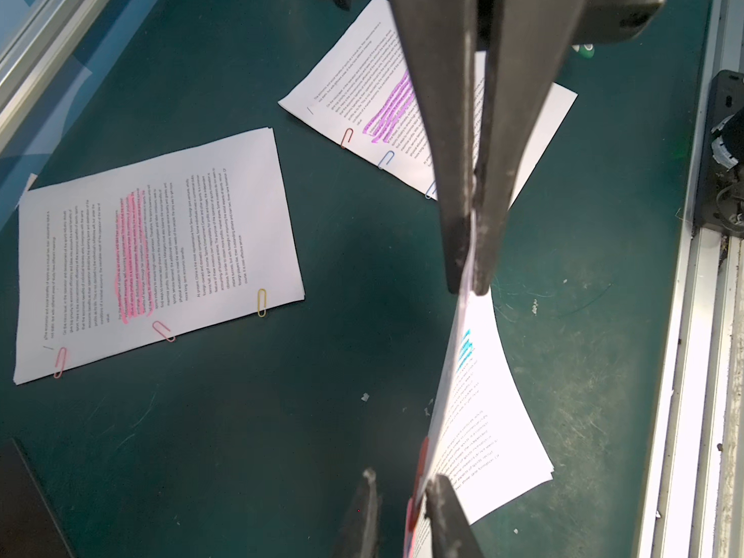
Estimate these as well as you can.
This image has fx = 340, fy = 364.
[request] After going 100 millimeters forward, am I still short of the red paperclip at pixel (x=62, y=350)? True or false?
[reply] true
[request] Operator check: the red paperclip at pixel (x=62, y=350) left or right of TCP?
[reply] left
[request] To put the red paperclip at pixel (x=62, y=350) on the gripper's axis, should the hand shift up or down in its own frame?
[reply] down
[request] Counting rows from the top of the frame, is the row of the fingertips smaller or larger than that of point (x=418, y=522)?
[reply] smaller
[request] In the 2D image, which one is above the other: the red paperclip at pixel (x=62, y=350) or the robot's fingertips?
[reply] the red paperclip at pixel (x=62, y=350)
